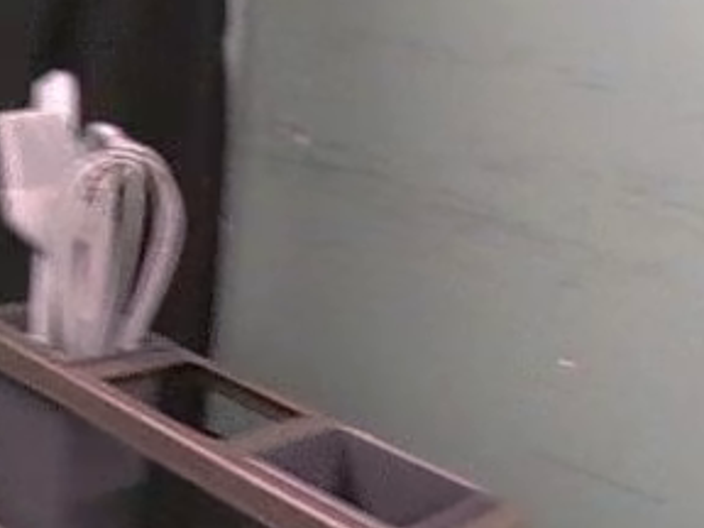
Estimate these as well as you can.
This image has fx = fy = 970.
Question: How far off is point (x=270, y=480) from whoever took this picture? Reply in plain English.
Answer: Approximately 0.29 m.

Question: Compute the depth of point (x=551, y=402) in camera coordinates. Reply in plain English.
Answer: About 0.88 m from the camera.

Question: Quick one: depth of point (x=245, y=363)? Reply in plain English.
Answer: The depth is 1.09 m.

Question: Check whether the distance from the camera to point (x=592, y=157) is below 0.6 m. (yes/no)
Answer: No

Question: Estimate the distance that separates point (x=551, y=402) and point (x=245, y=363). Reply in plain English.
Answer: I get 0.36 m.

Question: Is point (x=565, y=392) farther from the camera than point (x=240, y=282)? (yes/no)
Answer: No

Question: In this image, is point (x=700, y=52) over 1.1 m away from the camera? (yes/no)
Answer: No

